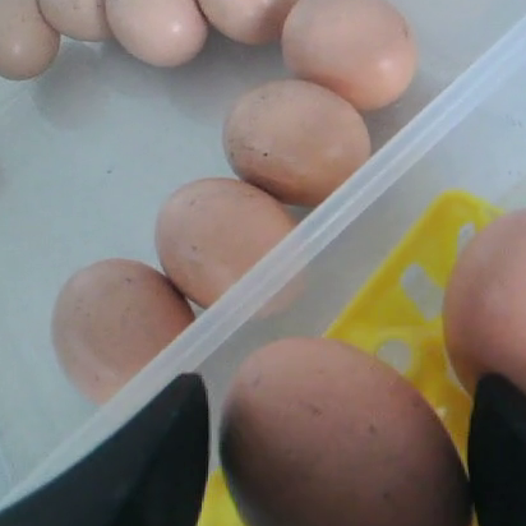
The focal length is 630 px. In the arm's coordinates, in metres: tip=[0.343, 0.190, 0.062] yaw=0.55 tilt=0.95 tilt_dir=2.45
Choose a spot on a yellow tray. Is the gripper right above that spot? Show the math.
Yellow tray: pixel (411, 290)
Going straight down, the gripper lands at: (342, 417)
Error right in the image: about 0.004 m
Error up in the image: about 0.045 m
Image right, in the arm's axes = (cos(yaw), sin(yaw)) = (cos(0.55), sin(0.55)) = (0.853, 0.523)
Image up, in the arm's axes = (-sin(yaw), cos(yaw)) = (-0.523, 0.853)
Move = error right * image right + error up * image up = 0.004 * (0.853, 0.523) + 0.045 * (-0.523, 0.853) = (-0.020, 0.040) m
Target = tip + move = (0.343, 0.190) + (-0.020, 0.040) = (0.323, 0.230) m
Length of the move = sqrt((-0.020)^2 + 0.040^2) = 0.045 m
Lined up (within 0.02 m)? 0.045 >= 0.02, so no
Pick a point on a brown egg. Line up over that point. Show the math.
Brown egg: pixel (341, 462)
Going straight down, the gripper lands at: (342, 417)
Error right in the image: about 0.008 m
Error up in the image: about -0.012 m
Image right, in the arm's axes = (cos(yaw), sin(yaw)) = (cos(0.55), sin(0.55)) = (0.853, 0.523)
Image up, in the arm's axes = (-sin(yaw), cos(yaw)) = (-0.523, 0.853)
Move = error right * image right + error up * image up = 0.008 * (0.853, 0.523) + (-0.012) * (-0.523, 0.853) = (0.013, -0.006) m
Target = tip + move = (0.343, 0.190) + (0.013, -0.006) = (0.356, 0.184) m
Length of the move = sqrt(0.013^2 + (-0.006)^2) = 0.014 m
Lined up already (within 0.02 m)? 0.014 < 0.02, so yes
